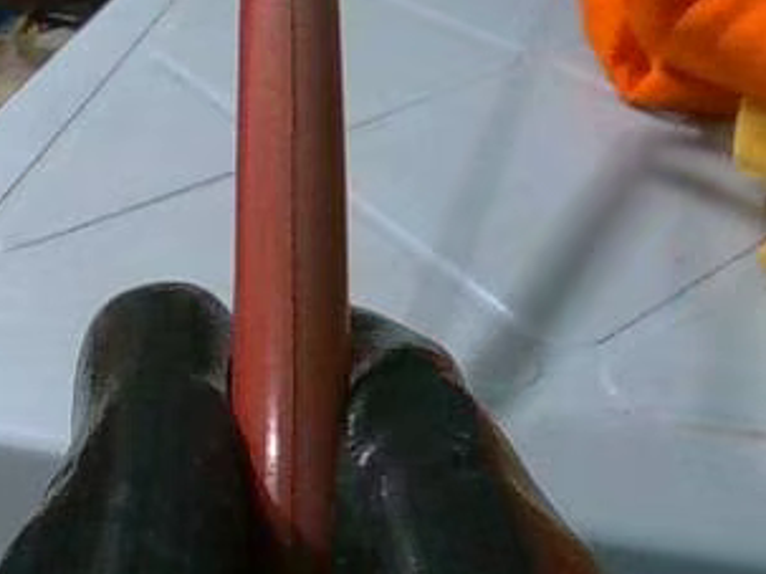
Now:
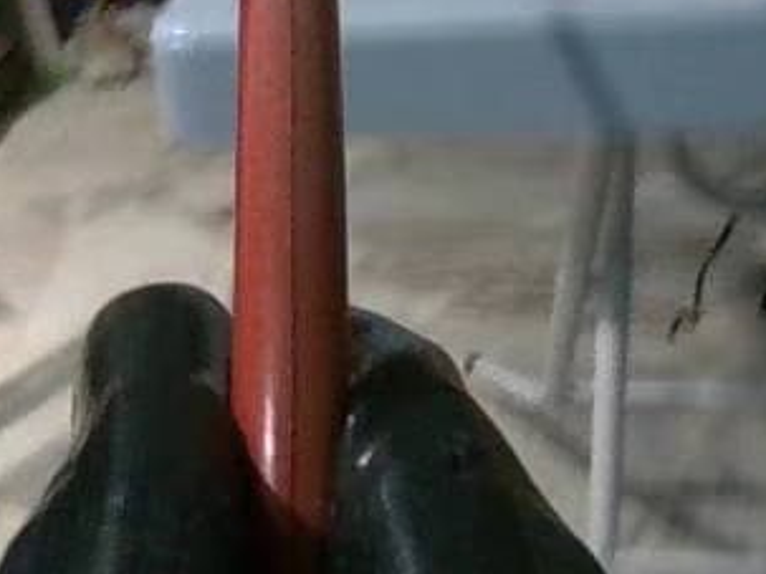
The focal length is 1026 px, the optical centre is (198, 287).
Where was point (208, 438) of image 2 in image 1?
on the gripper
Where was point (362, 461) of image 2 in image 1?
on the gripper
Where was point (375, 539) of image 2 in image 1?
on the gripper
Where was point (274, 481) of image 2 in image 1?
on the gripper
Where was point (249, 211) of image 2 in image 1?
on the gripper
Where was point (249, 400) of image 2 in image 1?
on the gripper
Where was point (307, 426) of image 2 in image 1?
on the gripper
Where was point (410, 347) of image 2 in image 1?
on the gripper
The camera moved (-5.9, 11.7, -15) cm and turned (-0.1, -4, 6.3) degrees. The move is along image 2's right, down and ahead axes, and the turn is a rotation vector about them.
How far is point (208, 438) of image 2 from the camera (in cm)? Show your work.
Same point in image 1: it moves with the camera, so can't triangulate
Estimated depth ≈ 6.9 cm
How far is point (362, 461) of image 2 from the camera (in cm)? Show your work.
Same point in image 1: it moves with the camera, so can't triangulate
Estimated depth ≈ 6.7 cm
